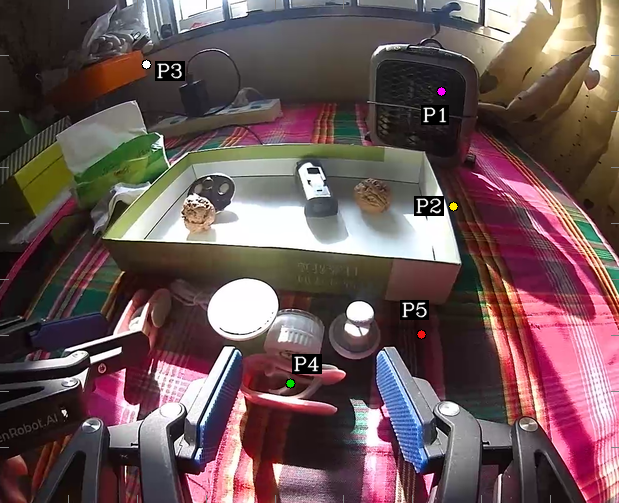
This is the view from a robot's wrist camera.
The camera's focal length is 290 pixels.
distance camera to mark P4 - 0.119 metres
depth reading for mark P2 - 0.233 metres
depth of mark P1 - 0.229 metres
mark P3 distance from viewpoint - 0.517 metres
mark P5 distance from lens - 0.145 metres
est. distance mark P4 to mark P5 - 0.077 metres
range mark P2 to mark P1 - 0.117 metres
